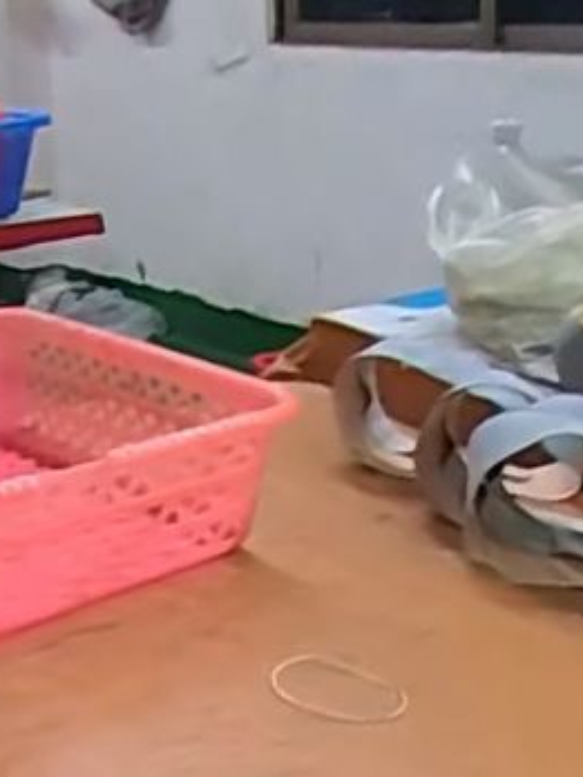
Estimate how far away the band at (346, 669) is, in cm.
76.7
